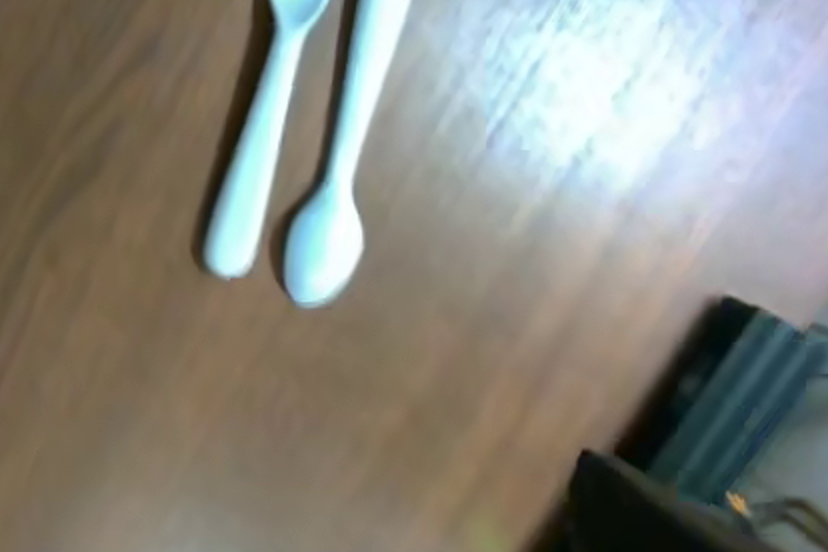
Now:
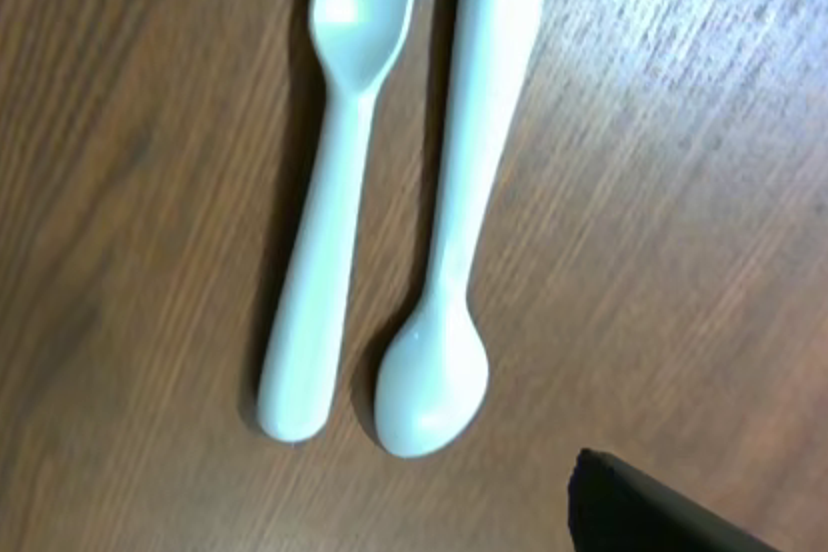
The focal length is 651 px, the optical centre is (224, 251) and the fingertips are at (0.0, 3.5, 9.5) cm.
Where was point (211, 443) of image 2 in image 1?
[168, 273]
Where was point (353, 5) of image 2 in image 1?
out of view
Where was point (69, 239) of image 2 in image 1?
[91, 107]
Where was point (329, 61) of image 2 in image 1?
[278, 9]
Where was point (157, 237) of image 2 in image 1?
[151, 115]
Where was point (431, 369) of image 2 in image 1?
[324, 235]
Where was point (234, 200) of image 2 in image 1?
[206, 97]
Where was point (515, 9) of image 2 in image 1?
out of view
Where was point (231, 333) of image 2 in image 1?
[192, 191]
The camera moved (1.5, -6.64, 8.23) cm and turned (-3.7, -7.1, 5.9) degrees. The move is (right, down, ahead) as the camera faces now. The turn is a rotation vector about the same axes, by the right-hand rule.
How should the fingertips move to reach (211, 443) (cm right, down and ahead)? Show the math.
In image 1: (168, 273)
Lens distortion: small
Corrected for the turn = (168, 273) rotated by (3.7, 7.1, -5.9) degrees = (249, 232)
Shift in y = 232 − 443 = -211 px
Pixels from centre = 232 − 251 = -19 px
Depth = (focal length × move down − pixels from centre × move ahead) / shift = (651 × (-6.64) − (-19) × 8.23) / (-211) = (-4322.64 − (-156.37)) / (-211) = -4166.27 / (-211) = 19.7 cm
Right of the camera = (x − centre x) × depth / focal length = (211 − 224) × 19.7 / 651 = -0.4 cm
Down from the camera = (y − centre y) × depth / focal length = (443 − 251) × 19.7 / 651 = 5.8 cm
Offset = (right, down, depth) − fingertips = (-0.4, 5.8, 19.7) − (0.0, 3.5, 9.5) = (-0.4, 2.3, 10.2) cm
Between the fingers? no
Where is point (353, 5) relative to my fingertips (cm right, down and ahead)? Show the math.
In image 1: out of view, so can't triangulate
Depth ≈ 15.6 cm
Right of the camera = (x − centre x) × depth / focal length = (353 − 224) × 15.6 / 651 = 3.1 cm
Down from the camera = (y − centre y) × depth / focal length = (5 − 251) × 15.6 / 651 = -5.9 cm
Offset = (right, down, depth) − fingertips = (3.1, -5.9, 15.6) − (0.0, 3.5, 9.5) = (3.1, -9.4, 6.1) cm
Between the fingers? no
